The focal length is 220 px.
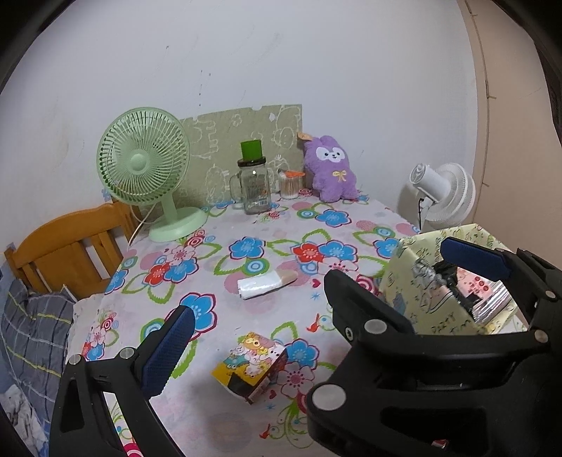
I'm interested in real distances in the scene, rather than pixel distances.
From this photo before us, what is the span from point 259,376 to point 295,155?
2.057 feet

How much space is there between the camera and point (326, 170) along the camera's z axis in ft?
1.87

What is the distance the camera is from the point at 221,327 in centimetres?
26.9

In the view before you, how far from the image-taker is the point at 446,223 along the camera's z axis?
2.099ft

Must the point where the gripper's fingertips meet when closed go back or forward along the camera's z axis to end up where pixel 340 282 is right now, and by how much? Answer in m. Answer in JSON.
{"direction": "back", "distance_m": 0.042}

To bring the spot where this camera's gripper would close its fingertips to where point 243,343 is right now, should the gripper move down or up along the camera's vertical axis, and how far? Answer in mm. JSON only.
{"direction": "down", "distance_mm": 74}

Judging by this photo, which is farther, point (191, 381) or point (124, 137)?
point (124, 137)

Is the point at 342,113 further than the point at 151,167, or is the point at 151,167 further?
the point at 342,113

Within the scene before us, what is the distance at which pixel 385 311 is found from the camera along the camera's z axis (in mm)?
63

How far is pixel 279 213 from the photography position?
549mm

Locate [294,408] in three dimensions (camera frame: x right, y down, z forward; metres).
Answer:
(0.011, 0.165, 0.174)

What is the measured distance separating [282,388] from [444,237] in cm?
28.6

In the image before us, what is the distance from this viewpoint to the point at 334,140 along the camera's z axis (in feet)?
2.03

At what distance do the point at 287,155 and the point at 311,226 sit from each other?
0.968 ft

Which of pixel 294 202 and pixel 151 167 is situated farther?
pixel 294 202

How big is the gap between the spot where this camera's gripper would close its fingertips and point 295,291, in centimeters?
19.4

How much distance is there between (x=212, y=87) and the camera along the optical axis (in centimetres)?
47.1

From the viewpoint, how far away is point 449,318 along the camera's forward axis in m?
0.15

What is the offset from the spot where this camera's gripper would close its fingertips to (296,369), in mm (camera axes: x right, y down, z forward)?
(15, 104, 83)

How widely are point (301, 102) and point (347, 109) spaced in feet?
0.54

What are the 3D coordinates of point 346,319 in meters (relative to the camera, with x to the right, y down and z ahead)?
(0.022, 0.026, 0.072)

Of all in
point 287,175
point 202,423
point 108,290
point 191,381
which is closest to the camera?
point 202,423

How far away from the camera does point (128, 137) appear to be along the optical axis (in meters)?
0.30

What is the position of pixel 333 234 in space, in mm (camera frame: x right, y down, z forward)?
(106, -24, 446)

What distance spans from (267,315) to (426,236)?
9.45 inches

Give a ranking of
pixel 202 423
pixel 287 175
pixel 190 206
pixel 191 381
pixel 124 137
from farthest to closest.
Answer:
pixel 190 206, pixel 287 175, pixel 124 137, pixel 191 381, pixel 202 423

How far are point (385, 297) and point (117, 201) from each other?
722mm
